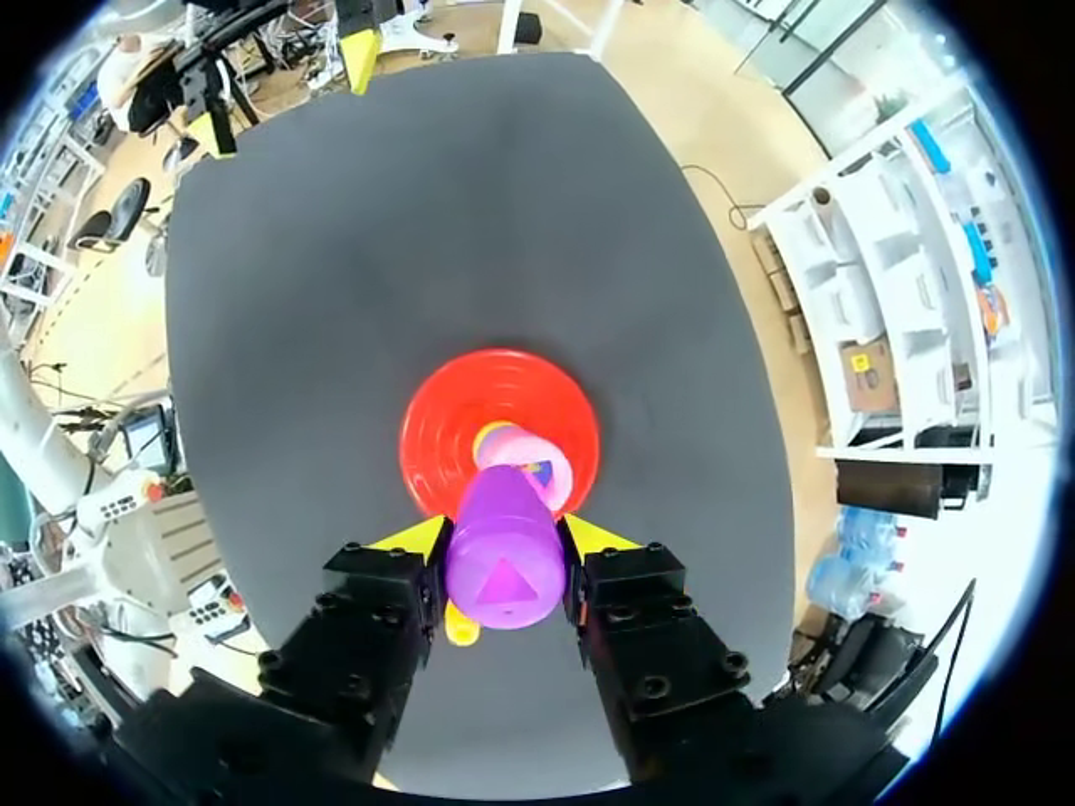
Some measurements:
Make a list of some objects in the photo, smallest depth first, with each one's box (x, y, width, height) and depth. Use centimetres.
1. yellow plastic object: [445, 599, 35, 47], 24.0 cm
2. red plate: [400, 349, 200, 170], 28.2 cm
3. cardboard box: [788, 314, 25, 40], 106.7 cm
4. cardboard box: [769, 270, 29, 42], 109.5 cm
5. cardboard box: [751, 230, 35, 45], 112.8 cm

